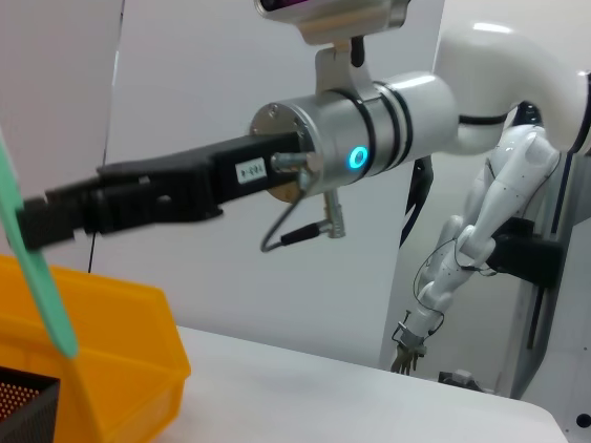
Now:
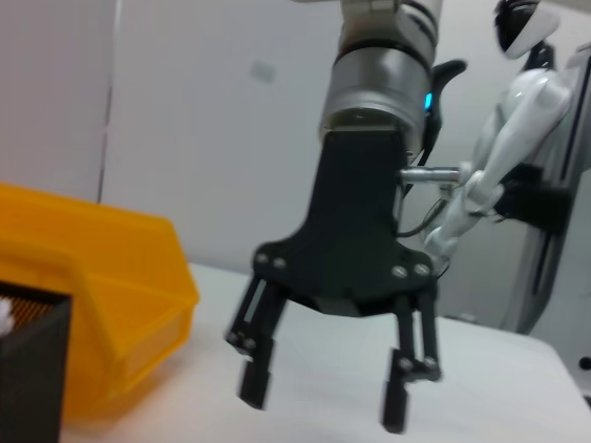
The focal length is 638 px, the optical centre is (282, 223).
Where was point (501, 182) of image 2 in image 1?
[493, 236]
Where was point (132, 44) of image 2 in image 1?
[127, 108]
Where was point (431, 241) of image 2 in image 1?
[425, 296]
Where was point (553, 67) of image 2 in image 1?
[541, 124]
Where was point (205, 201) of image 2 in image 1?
[197, 262]
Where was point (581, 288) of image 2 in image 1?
[576, 342]
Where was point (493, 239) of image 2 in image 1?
[487, 292]
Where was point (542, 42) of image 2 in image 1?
[527, 101]
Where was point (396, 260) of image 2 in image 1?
moved
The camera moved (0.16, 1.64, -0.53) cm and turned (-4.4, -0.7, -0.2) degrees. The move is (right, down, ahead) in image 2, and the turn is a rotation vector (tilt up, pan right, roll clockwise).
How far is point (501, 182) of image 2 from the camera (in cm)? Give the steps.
Same point in image 1: (493, 236)
Lens distortion: small
With the camera's turn undone = (493, 236) rotated by (4.4, 0.7, 0.2) degrees = (502, 188)
Parallax in y = 188 - 182 = 6 px, too small to triangulate
Depth by eye ≈ 189.2 cm
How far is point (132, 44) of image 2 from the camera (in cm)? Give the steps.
Same point in image 1: (127, 108)
Lens distortion: small
With the camera's turn undone = (127, 108) rotated by (4.4, 0.7, 0.2) degrees = (133, 56)
Parallax in y = 56 - 44 = 12 px
Pixels from centre = 56 - 223 = -167 px
Depth = (focal length × move down - pixels from centre × move ahead) / parallax = (638 × 1.64 - (-167) × (-0.53)) / 12 = (1046.32 - 88.51) / 12 = 957.81 / 12 = 79.8 cm
